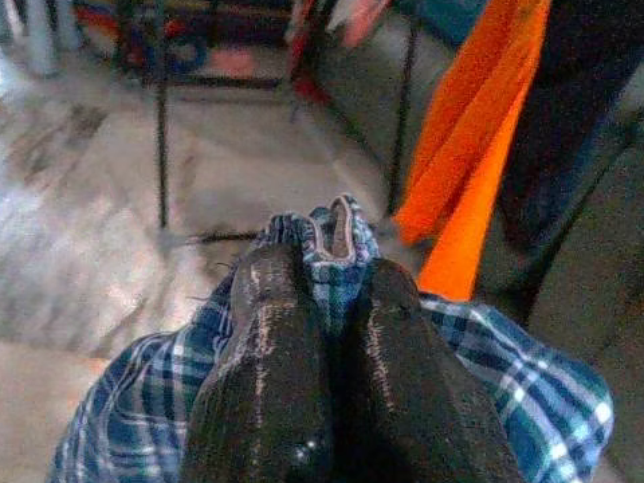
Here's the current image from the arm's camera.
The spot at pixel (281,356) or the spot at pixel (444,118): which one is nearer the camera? spot at pixel (281,356)
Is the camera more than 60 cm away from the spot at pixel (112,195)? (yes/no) Yes
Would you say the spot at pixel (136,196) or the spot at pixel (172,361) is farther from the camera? spot at pixel (136,196)
